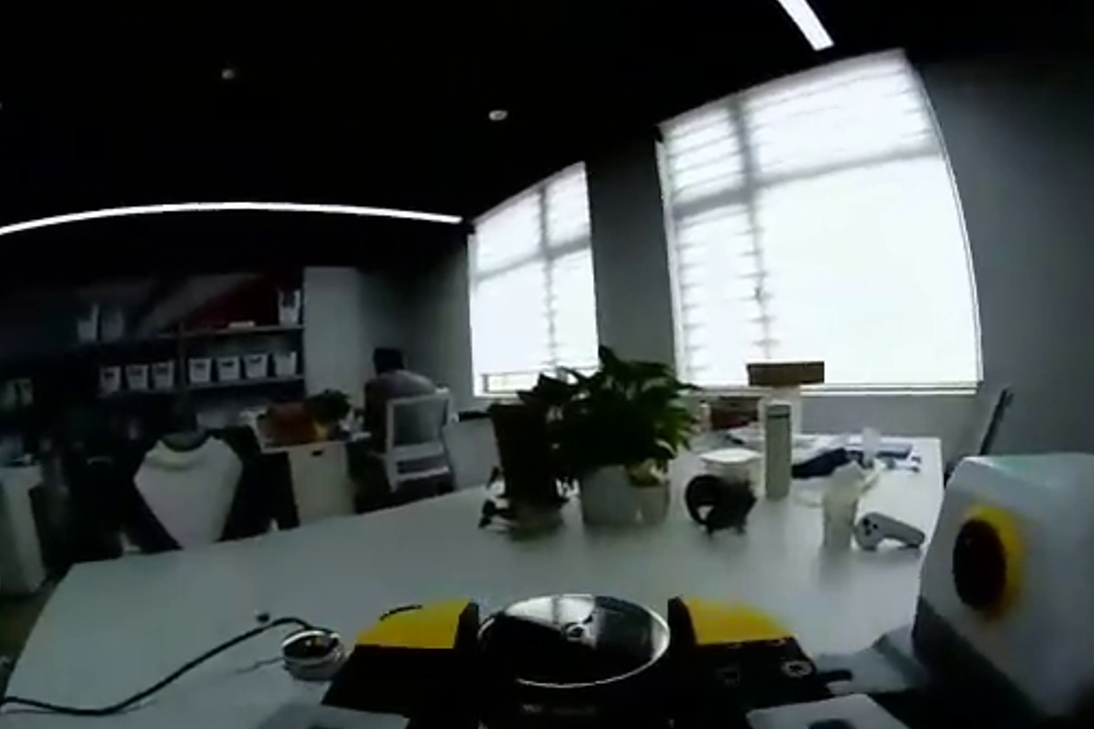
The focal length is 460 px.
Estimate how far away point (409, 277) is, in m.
5.112
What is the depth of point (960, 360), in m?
1.540
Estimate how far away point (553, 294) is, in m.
3.483
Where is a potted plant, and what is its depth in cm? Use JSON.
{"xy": [618, 421], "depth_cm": 90.5}
